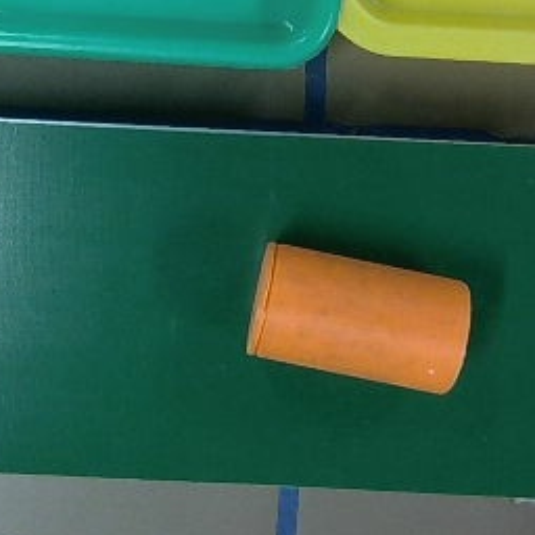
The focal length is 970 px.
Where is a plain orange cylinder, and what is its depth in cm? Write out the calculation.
Pixel: (331, 314)
Edges: (255, 297), (466, 341)
Apparent span = √((466 - 255)² + (341 - 297)²) = 216 px
Real span ≈ 8.5 cm
Distance = focal length × real span / apparent span = 970 × 8.5 / 216 = 38.2 cm
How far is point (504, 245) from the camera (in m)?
0.41
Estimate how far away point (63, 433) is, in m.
0.41
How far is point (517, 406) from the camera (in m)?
0.41
